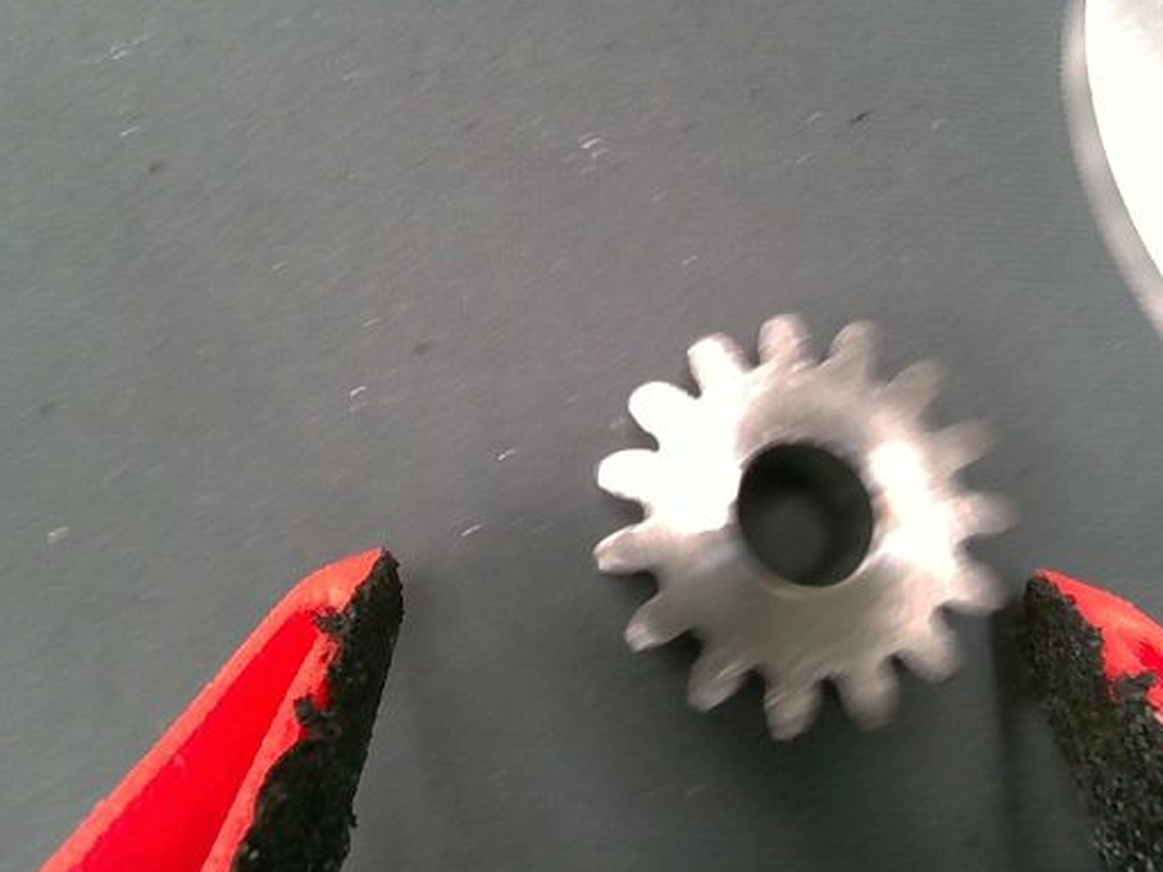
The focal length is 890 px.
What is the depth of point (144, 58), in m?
0.126
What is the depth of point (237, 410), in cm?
11.4
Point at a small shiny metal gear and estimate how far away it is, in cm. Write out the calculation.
Pixel: (779, 629)
Opposite edges: (640, 650), (926, 428)
Size in the image = sqrt((926 - 640)**2 + (650 - 428)**2) = 362 px
Actual size ~ 3.8 cm
Depth = focal length * actual size / size in the image = 890 * 3.8 / 362 = 9.3 cm
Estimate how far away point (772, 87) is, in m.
0.125
